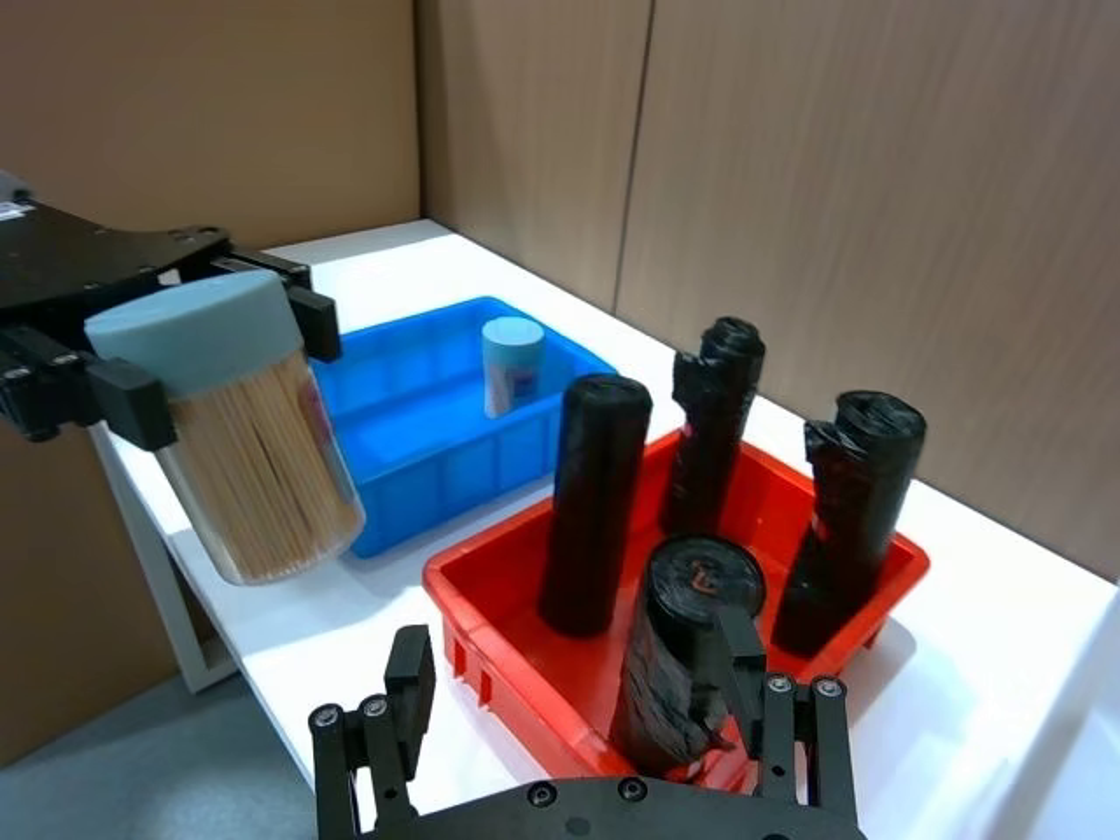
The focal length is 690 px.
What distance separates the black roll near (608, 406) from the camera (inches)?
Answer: 12.9
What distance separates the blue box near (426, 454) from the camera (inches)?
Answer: 17.2
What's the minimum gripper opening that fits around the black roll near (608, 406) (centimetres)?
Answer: 3.9
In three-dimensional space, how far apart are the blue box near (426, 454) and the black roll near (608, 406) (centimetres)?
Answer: 15.6
